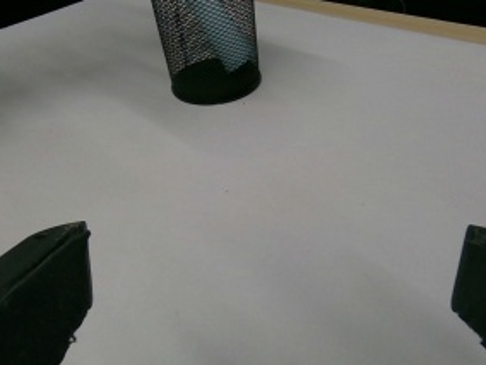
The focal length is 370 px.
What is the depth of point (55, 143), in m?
0.303
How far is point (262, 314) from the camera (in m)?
0.174
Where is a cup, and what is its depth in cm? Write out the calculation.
Position in the image: (213, 43)
Opposite edges: (165, 53), (257, 46)
Apparent size = √((257 - 165)² + (53 - 46)²) = 92 px
Real size ≈ 7.7 cm
Depth = focal length × real size / apparent size = 370 × 7.7 / 92 = 31.0 cm
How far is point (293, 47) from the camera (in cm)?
36.9
